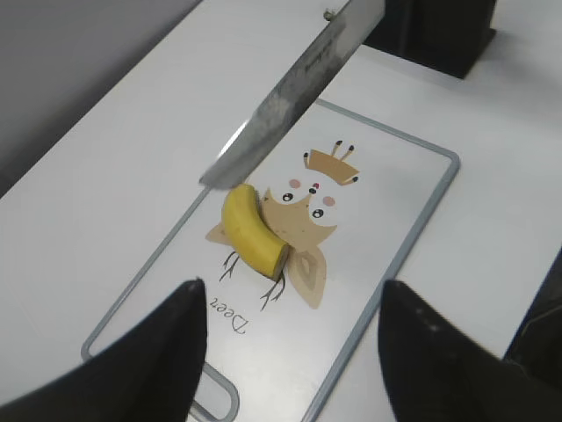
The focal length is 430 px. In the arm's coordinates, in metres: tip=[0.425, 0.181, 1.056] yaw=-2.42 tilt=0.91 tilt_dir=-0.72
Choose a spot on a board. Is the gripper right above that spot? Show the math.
Board: pixel (386, 220)
Going straight down, the gripper lands at: (340, 410)
Offset right in the picture ≈ 0.054 m
Offset up in the picture ≈ 0.159 m
Picture right, in the arm's axes = (cos(yaw), sin(yaw)) = (cos(-2.42), sin(-2.42)) = (-0.751, -0.661)
Picture up, in the arm's axes = (-sin(yaw), cos(yaw)) = (0.661, -0.751)
Move = offset right × picture right + offset up × picture up = 0.054 × (-0.751, -0.661) + 0.159 × (0.661, -0.751) = (0.065, -0.155) m
Target = tip + move = (0.425, 0.181) + (0.065, -0.155) = (0.490, 0.026) m
Length of the move = √(0.065² + (-0.155)²) = 0.168 m
Lined up (within 0.02 m)? 0.168 ≥ 0.02, so no
